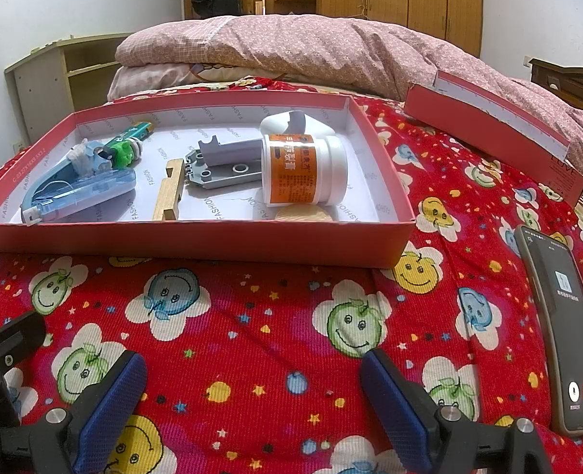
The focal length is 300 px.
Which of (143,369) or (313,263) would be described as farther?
(313,263)

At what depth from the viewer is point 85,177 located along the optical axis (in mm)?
153

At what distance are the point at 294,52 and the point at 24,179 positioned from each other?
641 mm

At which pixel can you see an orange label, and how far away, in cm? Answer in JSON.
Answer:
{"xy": [303, 170], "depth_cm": 14.8}

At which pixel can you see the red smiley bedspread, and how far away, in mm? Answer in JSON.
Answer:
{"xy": [254, 324], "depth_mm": 122}

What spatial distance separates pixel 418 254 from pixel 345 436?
10.7cm

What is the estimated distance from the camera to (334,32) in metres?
0.63

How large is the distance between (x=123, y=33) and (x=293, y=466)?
1865 millimetres

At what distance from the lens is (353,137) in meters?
0.24

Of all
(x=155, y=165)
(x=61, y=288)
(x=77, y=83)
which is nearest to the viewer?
(x=61, y=288)

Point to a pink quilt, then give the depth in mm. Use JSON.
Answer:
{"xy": [303, 49], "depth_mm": 626}

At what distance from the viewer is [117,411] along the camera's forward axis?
0.07 metres

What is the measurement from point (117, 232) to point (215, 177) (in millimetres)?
80

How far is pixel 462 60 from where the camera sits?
57.8 centimetres

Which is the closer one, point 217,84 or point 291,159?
point 291,159

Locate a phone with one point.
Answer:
[563, 329]

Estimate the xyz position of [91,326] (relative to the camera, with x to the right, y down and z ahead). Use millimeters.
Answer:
(-92, 40, 110)

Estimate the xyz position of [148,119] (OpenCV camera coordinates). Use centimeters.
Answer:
(-13.5, -11.9, 25.1)

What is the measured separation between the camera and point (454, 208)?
197mm

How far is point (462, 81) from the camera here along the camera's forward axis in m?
0.41

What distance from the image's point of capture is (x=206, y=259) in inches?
5.55

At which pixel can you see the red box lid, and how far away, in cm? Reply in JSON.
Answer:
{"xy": [491, 126], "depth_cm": 29.4}
